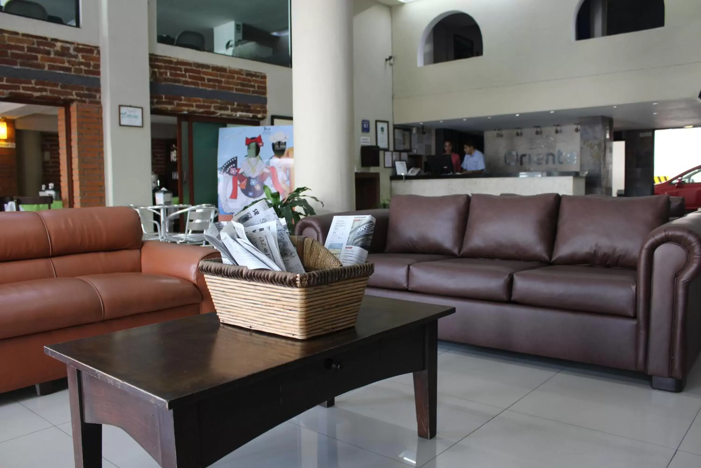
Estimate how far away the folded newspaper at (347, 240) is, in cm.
211.5
